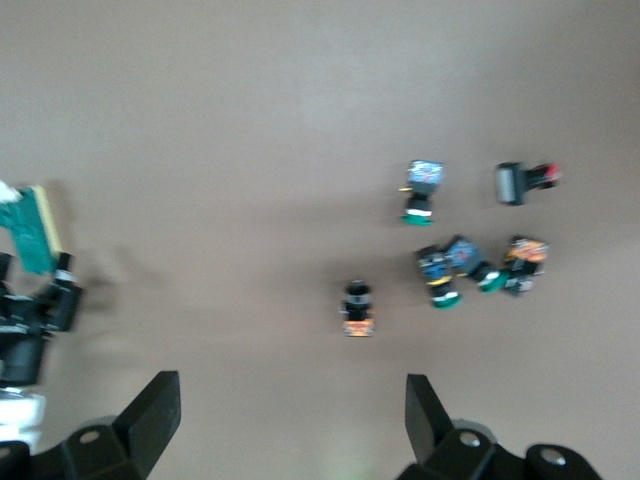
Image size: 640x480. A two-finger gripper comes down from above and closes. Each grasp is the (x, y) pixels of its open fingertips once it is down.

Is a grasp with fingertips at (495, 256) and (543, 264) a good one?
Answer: Yes

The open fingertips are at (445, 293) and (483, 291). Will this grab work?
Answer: No

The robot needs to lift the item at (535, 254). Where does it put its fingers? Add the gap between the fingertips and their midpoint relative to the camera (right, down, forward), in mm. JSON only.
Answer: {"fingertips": [[423, 288], [461, 285]], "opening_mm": 50, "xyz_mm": [161, 61, 520]}

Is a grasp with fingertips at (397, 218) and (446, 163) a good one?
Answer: Yes

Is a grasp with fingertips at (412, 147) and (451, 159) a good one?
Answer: No

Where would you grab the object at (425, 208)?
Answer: [[398, 218], [444, 162]]

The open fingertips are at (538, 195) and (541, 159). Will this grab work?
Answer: Yes

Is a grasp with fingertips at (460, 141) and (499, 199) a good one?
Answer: No

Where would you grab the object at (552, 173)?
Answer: [[518, 213], [527, 155]]

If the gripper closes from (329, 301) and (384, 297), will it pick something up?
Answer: Yes

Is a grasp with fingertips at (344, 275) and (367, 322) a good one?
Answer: No

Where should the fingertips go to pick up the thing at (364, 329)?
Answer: [[336, 307], [377, 306]]

